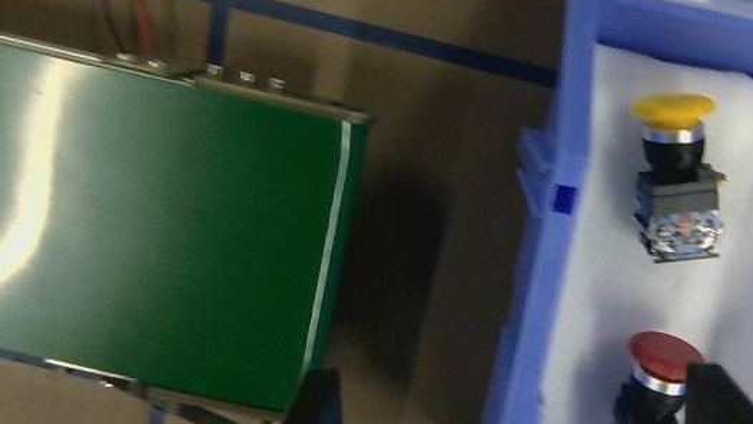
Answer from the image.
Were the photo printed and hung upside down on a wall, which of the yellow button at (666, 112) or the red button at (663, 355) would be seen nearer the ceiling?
the red button
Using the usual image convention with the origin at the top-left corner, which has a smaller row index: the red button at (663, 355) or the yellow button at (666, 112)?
the yellow button
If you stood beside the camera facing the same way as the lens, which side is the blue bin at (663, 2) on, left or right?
right
